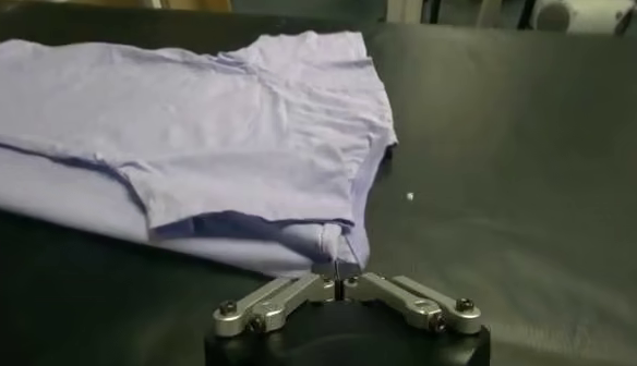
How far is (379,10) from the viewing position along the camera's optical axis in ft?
8.368

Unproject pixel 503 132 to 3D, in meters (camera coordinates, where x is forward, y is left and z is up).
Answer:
(0.339, -0.175, 0.048)

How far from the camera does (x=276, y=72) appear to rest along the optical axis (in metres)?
0.411

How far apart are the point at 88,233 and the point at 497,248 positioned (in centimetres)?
31.1

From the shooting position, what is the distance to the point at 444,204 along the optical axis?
0.931 feet

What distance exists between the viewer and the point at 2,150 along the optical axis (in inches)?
13.31

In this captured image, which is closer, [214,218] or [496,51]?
[214,218]

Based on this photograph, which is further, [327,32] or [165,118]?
[327,32]

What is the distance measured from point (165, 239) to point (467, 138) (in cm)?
27.6

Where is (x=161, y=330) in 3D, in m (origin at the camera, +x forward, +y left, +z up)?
(0.228, 0.100, -0.094)

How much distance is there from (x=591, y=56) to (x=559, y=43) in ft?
0.136

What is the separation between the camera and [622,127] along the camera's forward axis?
0.337 metres

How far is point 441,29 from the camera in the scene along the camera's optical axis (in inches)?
19.20

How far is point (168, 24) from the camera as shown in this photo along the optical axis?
538 mm

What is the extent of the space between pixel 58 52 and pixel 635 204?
0.649 meters

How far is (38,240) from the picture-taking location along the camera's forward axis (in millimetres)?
279

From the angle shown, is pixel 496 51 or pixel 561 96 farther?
pixel 496 51

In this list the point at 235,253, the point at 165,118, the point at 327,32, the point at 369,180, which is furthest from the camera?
the point at 327,32

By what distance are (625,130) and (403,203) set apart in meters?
0.235

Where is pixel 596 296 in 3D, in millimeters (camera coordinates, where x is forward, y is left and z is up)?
(229, -179, -73)

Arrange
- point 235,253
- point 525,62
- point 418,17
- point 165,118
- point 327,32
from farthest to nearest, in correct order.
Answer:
point 418,17
point 327,32
point 525,62
point 165,118
point 235,253

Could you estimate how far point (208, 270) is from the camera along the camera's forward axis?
0.838 feet

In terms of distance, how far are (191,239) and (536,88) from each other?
379 mm
